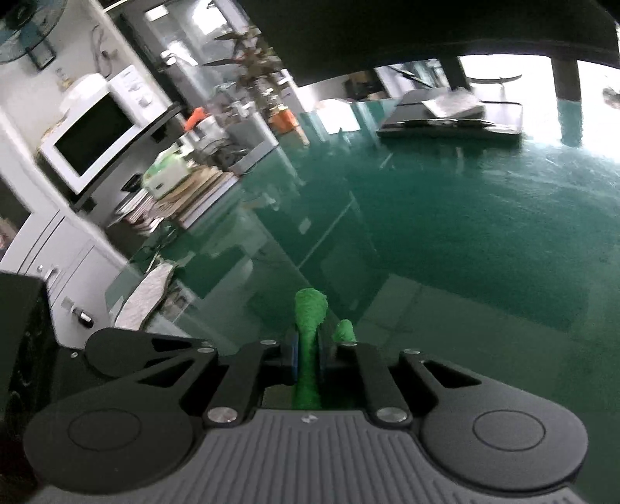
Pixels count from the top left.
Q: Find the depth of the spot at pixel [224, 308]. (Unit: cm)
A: 32.6 cm
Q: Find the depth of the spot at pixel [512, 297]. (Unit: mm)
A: 171 mm
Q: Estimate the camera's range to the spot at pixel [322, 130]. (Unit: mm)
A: 553 mm
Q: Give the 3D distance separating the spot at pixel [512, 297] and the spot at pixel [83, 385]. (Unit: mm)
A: 280 mm
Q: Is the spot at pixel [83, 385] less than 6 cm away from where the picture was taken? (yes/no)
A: no
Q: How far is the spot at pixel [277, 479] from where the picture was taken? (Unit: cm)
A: 4.0 cm
